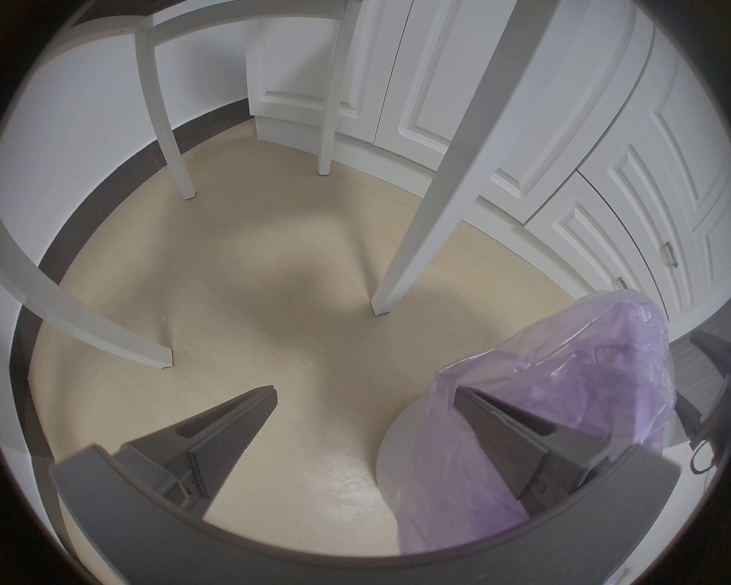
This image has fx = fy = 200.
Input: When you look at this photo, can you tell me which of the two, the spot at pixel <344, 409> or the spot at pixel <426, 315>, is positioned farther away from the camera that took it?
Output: spot at pixel <426, 315>
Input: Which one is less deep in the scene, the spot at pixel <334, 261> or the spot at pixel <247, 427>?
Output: spot at pixel <247, 427>
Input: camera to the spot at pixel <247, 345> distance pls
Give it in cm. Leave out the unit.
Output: 23.9
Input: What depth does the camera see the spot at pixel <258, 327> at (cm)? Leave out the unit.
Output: 25.4
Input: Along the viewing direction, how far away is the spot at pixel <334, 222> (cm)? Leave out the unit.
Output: 37.2
